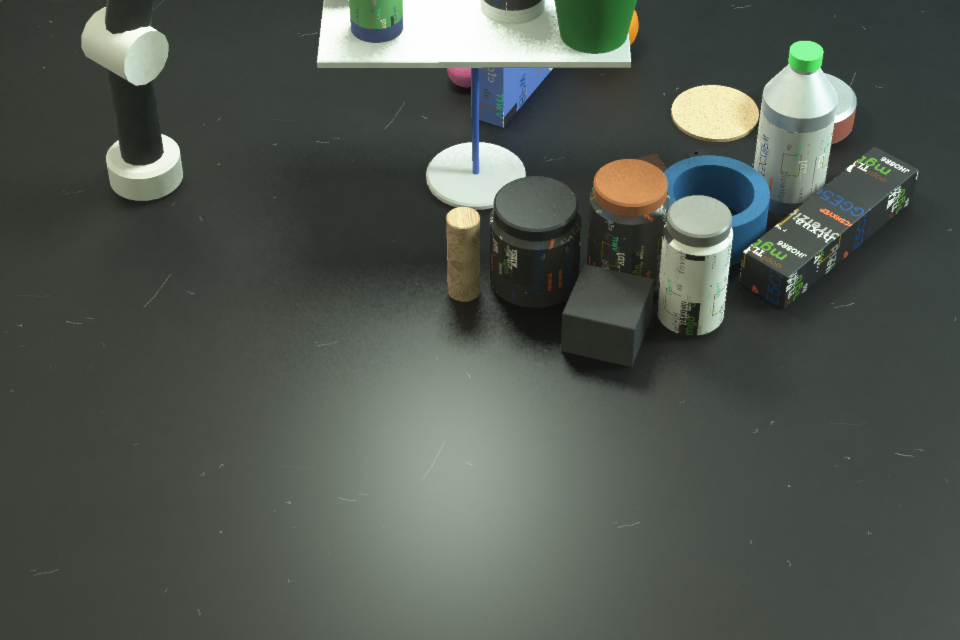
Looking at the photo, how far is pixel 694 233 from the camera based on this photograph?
1.639 m

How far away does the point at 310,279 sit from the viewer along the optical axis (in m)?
1.779

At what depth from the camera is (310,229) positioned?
6.000ft

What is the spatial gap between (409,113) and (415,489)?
500 mm

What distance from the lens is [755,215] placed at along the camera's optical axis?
1.767 metres

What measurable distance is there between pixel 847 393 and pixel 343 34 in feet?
1.790

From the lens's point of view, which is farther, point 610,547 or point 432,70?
point 432,70

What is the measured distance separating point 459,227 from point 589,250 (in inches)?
4.89

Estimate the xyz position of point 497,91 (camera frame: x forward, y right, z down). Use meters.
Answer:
(1.908, 0.017, -0.225)

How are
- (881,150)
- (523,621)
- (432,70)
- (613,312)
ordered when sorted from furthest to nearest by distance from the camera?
(432,70)
(881,150)
(613,312)
(523,621)

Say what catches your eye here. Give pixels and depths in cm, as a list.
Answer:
- jar (694, 265): 165.7 cm
- coaster (715, 113): 194.6 cm

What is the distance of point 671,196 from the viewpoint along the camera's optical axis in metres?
1.787

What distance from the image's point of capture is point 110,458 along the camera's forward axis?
5.324ft

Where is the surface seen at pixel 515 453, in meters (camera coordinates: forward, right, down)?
(1.624, 0.030, 0.112)

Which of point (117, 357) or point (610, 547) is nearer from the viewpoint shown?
point (610, 547)

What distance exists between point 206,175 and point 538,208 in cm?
37.0

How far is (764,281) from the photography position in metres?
1.746

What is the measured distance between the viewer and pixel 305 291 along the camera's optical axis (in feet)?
5.800
